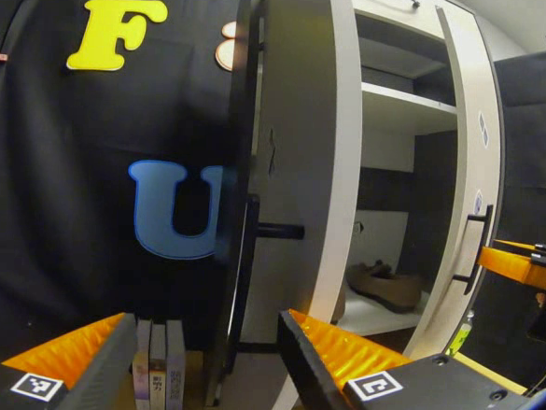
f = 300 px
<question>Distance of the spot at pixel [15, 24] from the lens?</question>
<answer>51.6 cm.</answer>
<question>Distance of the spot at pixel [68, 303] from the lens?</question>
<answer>77.4 cm.</answer>
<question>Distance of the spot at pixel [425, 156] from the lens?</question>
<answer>75.2 cm.</answer>
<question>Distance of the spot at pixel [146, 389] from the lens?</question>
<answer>57.3 cm.</answer>
